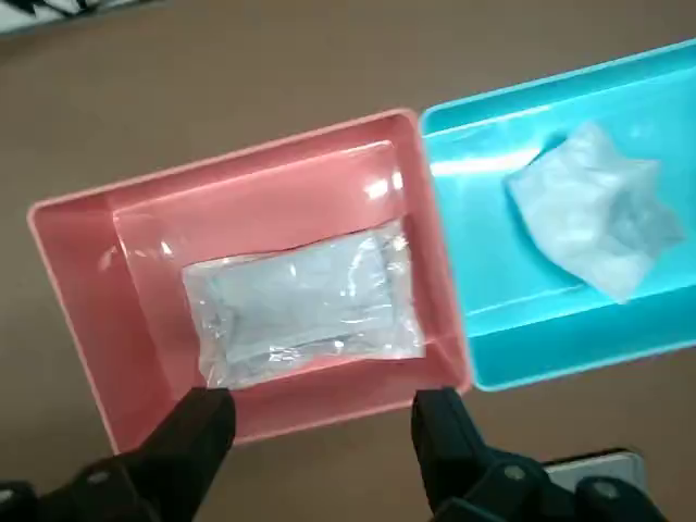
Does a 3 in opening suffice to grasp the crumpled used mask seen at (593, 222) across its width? no
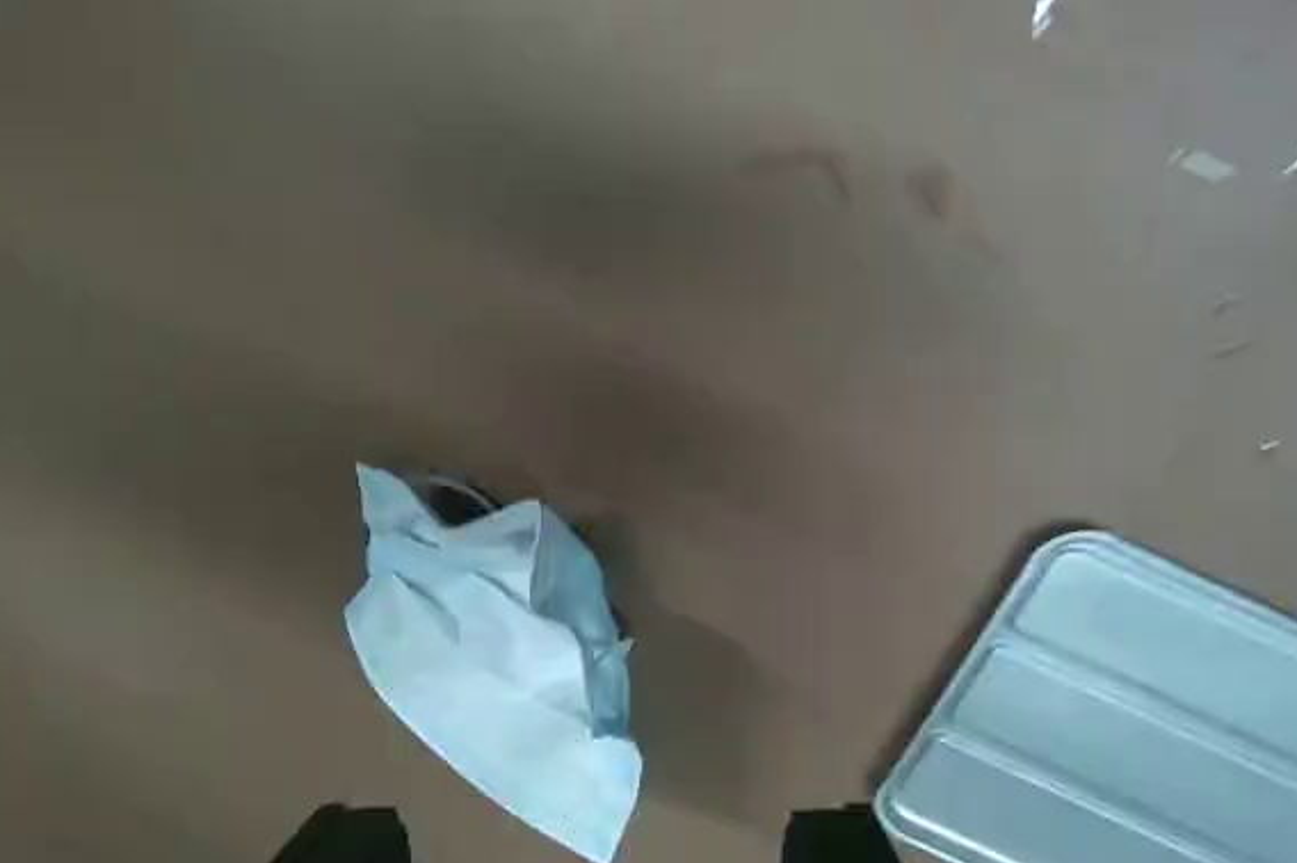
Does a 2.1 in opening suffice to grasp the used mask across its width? no
